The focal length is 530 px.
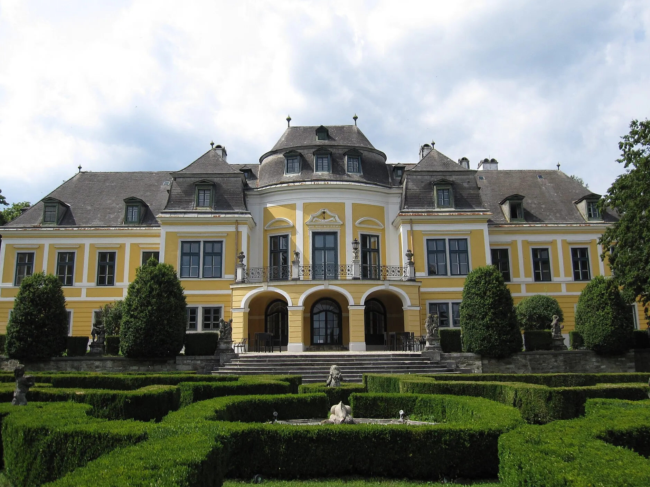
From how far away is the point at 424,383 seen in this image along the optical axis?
14.2 meters

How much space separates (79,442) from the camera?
675cm

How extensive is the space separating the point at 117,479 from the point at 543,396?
34.2 ft

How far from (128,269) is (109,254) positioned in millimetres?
1480

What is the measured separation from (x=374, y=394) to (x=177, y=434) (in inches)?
270

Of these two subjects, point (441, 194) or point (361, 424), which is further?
point (441, 194)

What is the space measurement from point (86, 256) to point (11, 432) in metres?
24.8

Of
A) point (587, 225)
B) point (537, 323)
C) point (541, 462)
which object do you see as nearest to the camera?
point (541, 462)

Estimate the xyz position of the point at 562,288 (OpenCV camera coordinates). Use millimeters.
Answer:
(13783, 2639, 30653)

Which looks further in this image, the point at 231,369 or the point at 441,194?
the point at 441,194

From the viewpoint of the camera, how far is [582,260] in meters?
31.3

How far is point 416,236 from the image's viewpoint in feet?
95.1

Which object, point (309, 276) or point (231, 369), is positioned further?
point (309, 276)

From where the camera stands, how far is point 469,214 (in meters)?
29.2

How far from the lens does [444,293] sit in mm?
28690

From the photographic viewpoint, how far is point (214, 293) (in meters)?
28.4

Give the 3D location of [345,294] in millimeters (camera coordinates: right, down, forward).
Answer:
(1004, 2483, 25568)

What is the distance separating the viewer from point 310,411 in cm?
1260

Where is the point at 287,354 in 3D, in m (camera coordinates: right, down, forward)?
(-1.59, 4.71, 22.37)

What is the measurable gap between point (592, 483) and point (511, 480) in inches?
51.2

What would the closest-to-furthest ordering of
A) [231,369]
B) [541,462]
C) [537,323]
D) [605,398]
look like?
[541,462]
[605,398]
[231,369]
[537,323]

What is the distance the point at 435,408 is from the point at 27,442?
318 inches

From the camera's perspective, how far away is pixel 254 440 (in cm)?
795
